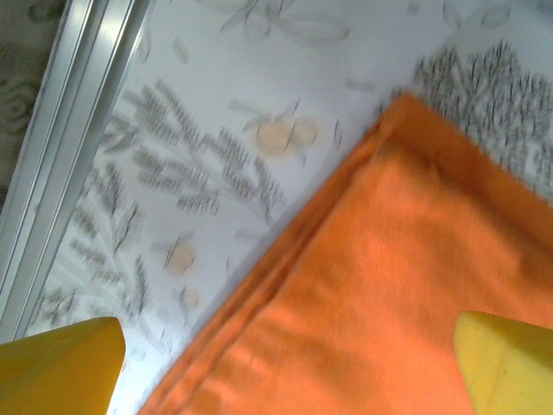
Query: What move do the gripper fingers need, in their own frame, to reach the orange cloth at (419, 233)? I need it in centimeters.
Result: 4.3 centimeters to the right, 1.7 centimeters up and 2.5 centimeters forward.
